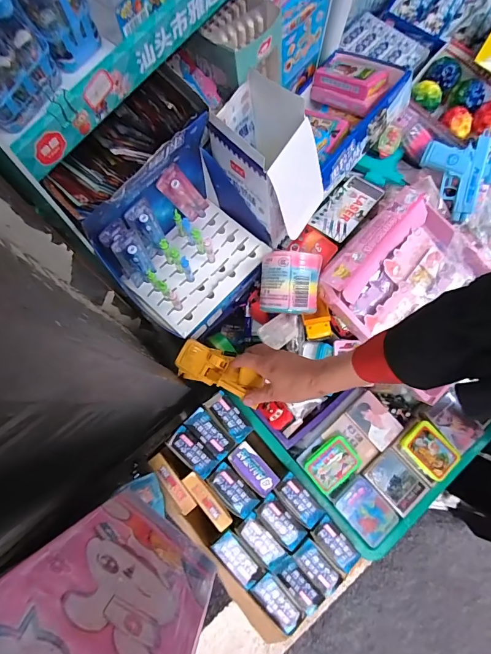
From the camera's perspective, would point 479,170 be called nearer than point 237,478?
No

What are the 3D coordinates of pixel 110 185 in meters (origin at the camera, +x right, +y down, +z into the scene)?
(-0.179, -0.188, 0.498)

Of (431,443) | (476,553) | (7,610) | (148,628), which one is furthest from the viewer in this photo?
(476,553)

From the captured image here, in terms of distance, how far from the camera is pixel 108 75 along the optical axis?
34.3 cm

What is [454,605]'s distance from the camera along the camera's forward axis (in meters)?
0.839

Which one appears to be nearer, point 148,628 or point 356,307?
point 148,628

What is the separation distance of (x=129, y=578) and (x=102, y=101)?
0.391 m

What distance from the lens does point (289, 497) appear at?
567 mm

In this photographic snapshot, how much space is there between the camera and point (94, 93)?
0.342 metres

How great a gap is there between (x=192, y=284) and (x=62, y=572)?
0.463 m

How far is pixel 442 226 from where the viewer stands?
2.223 ft

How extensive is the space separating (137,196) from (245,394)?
310 millimetres

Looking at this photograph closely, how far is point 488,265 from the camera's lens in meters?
0.657

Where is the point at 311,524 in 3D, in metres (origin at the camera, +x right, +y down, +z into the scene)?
(0.099, 0.296, 0.562)

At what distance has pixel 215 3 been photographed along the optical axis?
396 mm

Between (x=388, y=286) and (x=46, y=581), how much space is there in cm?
60.1

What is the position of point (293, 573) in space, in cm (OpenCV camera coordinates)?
(7.0, 36.5, 55.3)

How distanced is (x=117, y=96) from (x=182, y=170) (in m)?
0.187

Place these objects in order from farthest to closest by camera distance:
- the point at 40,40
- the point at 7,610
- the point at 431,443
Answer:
the point at 431,443 → the point at 40,40 → the point at 7,610

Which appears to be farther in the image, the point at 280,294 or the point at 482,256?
the point at 482,256

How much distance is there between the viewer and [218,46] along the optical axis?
511 millimetres

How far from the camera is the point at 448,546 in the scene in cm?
85.8

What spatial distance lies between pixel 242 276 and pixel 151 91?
10.88 inches
